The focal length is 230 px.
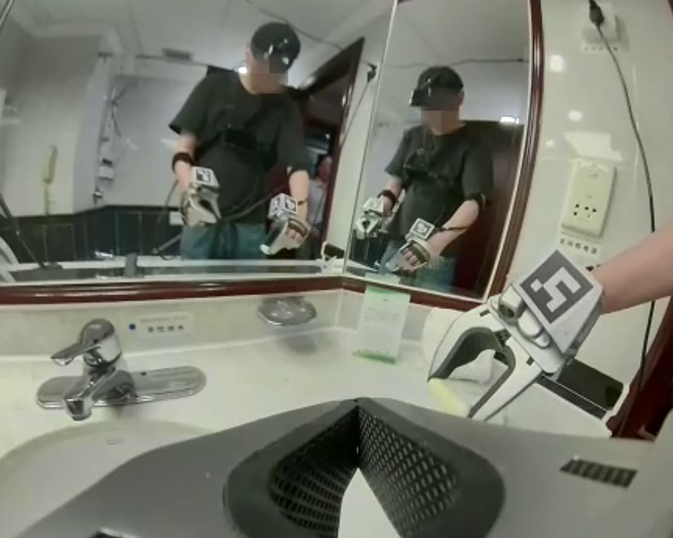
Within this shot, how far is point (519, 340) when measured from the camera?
0.187 meters

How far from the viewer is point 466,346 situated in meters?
0.236

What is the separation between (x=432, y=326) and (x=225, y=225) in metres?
0.884

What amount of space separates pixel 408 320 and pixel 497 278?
0.781 feet

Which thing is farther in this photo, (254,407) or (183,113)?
(183,113)

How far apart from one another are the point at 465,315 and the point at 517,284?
7.6 cm

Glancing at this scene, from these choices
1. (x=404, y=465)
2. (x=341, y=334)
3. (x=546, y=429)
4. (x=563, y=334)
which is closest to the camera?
(x=404, y=465)

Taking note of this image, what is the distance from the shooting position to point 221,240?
0.959 m

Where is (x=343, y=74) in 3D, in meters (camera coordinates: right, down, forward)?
(0.026, -1.167, 1.178)

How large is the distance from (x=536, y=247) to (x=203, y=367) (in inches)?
27.87

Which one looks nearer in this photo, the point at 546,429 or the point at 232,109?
the point at 546,429

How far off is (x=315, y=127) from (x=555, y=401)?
2.644 metres

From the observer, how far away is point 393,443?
7.0 centimetres

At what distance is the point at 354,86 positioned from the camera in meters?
0.952

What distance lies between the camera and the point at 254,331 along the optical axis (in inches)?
17.78

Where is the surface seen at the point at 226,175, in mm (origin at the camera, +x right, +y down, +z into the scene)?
(-444, -378, 874)

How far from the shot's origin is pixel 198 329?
0.390m

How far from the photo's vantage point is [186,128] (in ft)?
2.483

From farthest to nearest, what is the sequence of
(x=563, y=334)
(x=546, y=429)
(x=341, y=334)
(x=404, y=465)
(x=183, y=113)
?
(x=183, y=113) > (x=341, y=334) > (x=546, y=429) > (x=563, y=334) > (x=404, y=465)

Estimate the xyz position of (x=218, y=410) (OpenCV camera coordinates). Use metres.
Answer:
(-0.168, 0.197, 0.280)

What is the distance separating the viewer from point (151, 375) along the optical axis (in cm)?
30.1

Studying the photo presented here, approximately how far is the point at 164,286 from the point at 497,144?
0.745m

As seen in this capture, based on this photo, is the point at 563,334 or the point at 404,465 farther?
the point at 563,334
